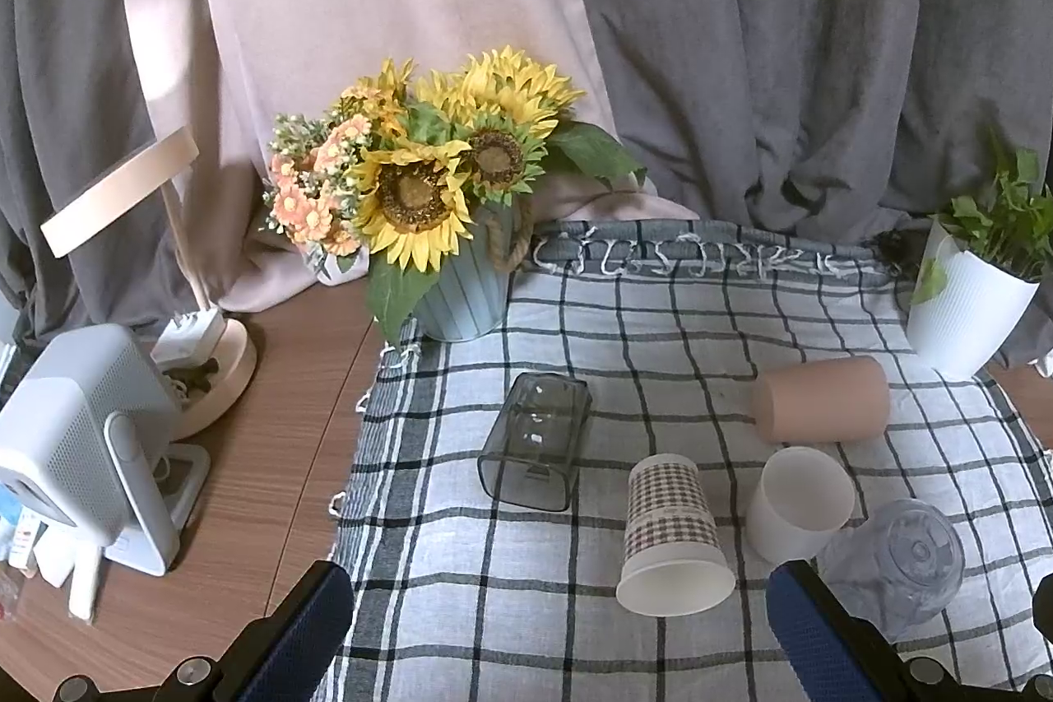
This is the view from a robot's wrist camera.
direction to move the patterned paper cup at column 677, row 574 to reach the tan cup at column 837, row 399, left or right: right
Compared with the white plant pot at column 956, row 328, the patterned paper cup at column 677, row 574 sits to the left in the photo.
The tan cup at column 837, row 399 is the target; the vertical direction the patterned paper cup at column 677, row 574 needs to travel in the image is up.
The vertical direction in the picture that takes the white plant pot at column 956, row 328 to the patterned paper cup at column 677, row 574 is down.
